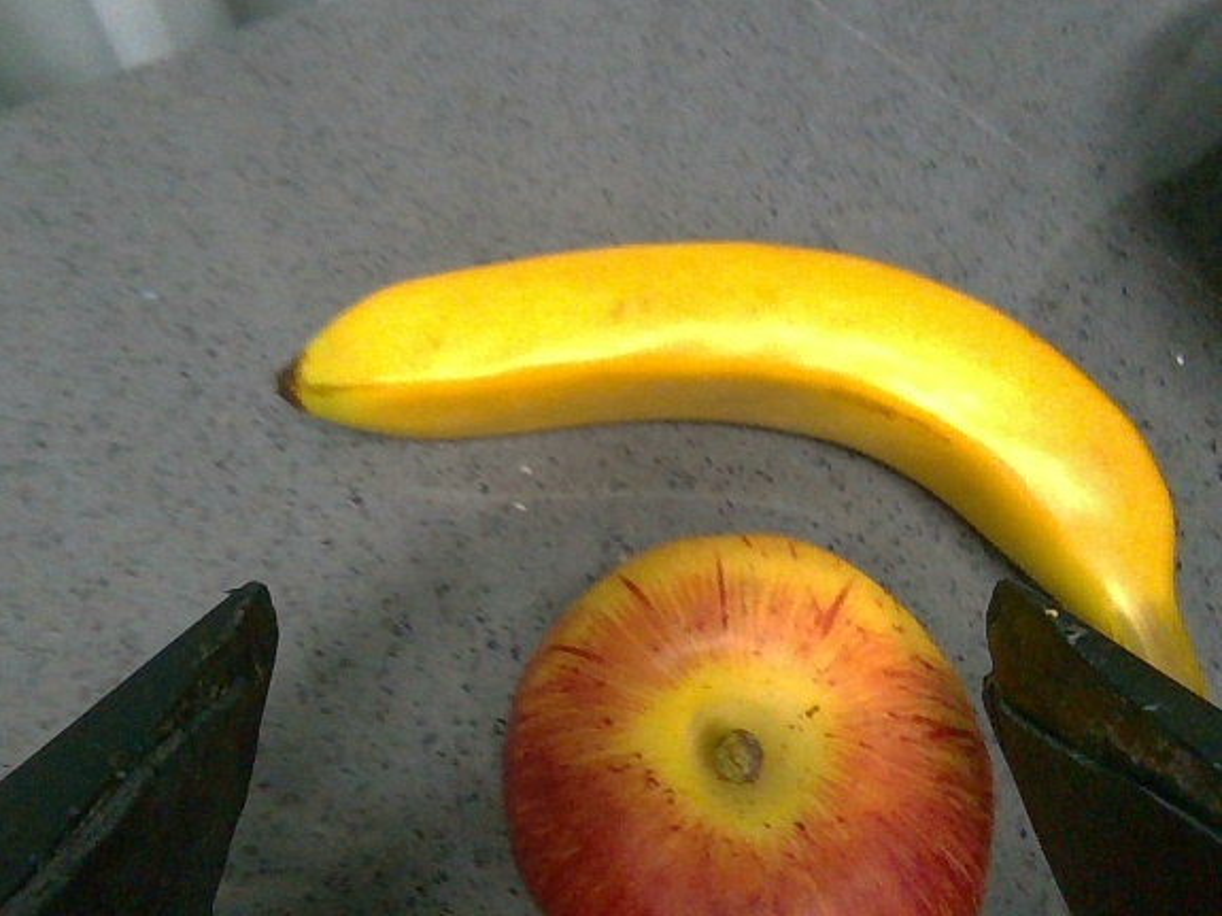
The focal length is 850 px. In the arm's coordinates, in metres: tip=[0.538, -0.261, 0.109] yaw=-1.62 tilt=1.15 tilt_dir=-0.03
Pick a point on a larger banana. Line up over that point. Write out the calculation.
Larger banana: at (861, 353)
Going straight down, the gripper lands at: (608, 646)
Gap right in the image ≈ 0.057 m
Gap up in the image ≈ 0.070 m
Image right, in the arm's axes = (cos(yaw), sin(yaw)) = (cos(-1.62), sin(-1.62)) = (-0.049, -0.999)
Image up, in the arm's axes = (-sin(yaw), cos(yaw)) = (0.999, -0.049)
Move = gap right × image right + gap up × image up = 0.057 × (-0.049, -0.999) + 0.070 × (0.999, -0.049) = (0.067, -0.060) m
Target = tip + move = (0.538, -0.261) + (0.067, -0.060) = (0.605, -0.321) m
Length of the move = √(0.067² + (-0.060)²) = 0.090 m
Already lined up (within 0.02 m)? 0.090 ≥ 0.02, so no
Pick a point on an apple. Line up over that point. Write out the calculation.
Apple: at (742, 734)
Going straight down, the gripper lands at: (608, 646)
Gap right in the image ≈ 0.017 m
Gap up in the image ≈ -0.012 m
Image right, in the arm's axes = (cos(yaw), sin(yaw)) = (cos(-1.62), sin(-1.62)) = (-0.049, -0.999)
Image up, in the arm's axes = (-sin(yaw), cos(yaw)) = (0.999, -0.049)
Move = gap right × image right + gap up × image up = 0.017 × (-0.049, -0.999) + (-0.012) × (0.999, -0.049) = (-0.013, -0.016) m
Target = tip + move = (0.538, -0.261) + (-0.013, -0.016) = (0.525, -0.277) m
Length of the move = √((-0.013)² + (-0.016)²) = 0.021 m
Already lined up (within 0.02 m)? 0.021 ≥ 0.02, so no
